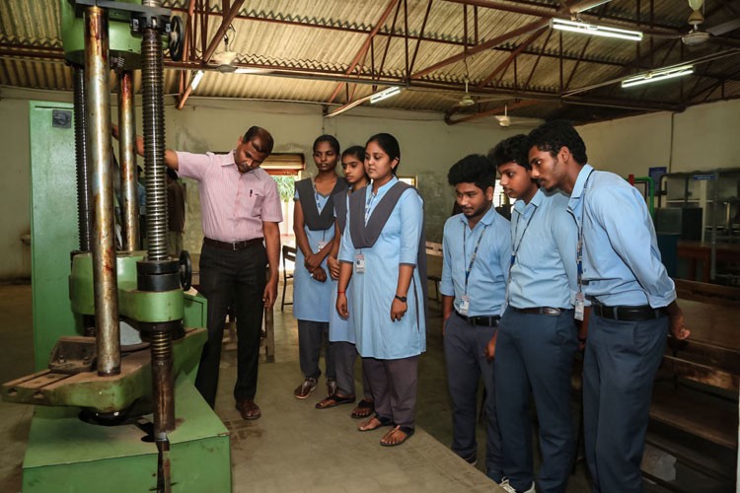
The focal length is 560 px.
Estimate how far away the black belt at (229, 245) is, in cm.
286.3
